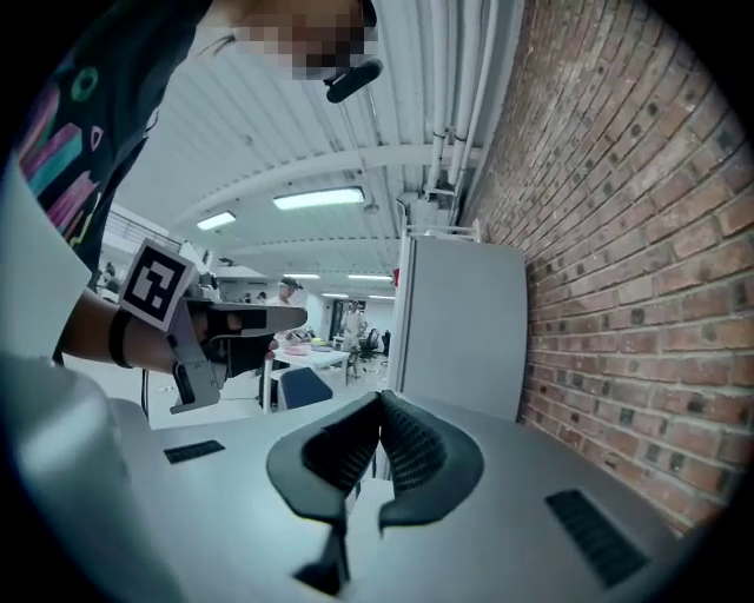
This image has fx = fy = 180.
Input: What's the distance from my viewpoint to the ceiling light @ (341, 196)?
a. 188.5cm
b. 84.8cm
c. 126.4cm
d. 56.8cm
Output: a
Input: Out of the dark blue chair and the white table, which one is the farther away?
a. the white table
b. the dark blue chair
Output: a
